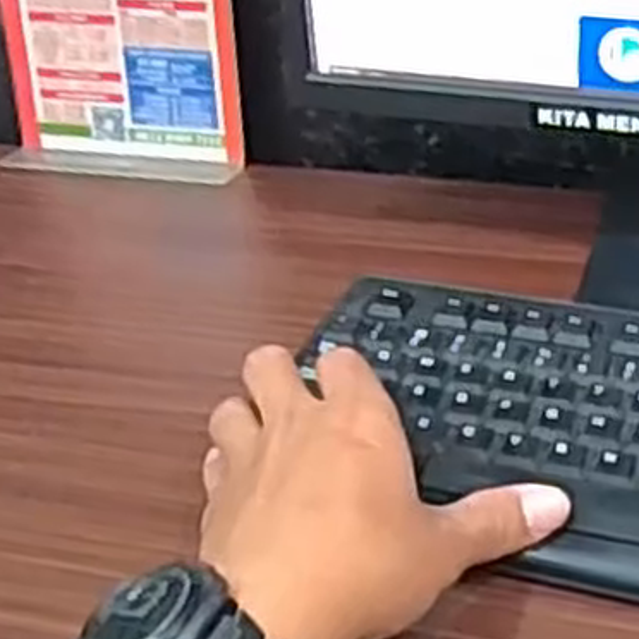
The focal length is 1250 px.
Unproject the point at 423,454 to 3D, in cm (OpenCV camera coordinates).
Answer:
(4.1, 5.2, 49.2)

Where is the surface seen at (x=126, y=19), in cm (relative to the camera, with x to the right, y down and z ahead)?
(-11.4, -17.8, 74.9)

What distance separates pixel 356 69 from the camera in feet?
2.033

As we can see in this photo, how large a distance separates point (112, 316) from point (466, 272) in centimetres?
18.1

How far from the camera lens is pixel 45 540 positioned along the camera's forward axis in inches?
19.74

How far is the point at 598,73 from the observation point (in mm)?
566

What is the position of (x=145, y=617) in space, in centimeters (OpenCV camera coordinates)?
(-4.5, 7.9, 34.6)

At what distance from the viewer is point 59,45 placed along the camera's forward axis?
776 mm

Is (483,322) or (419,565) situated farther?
(483,322)

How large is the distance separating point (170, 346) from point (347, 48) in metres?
0.169

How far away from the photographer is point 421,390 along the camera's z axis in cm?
52.0

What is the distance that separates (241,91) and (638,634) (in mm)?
438

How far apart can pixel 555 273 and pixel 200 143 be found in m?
0.253

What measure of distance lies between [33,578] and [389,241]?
28.9 centimetres

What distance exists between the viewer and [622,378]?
0.510 m

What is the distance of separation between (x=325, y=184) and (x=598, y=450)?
1.072 feet

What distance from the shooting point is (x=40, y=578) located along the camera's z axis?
19.29 inches

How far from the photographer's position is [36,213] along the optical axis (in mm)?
766

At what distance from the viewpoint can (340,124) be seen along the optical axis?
30.33 inches
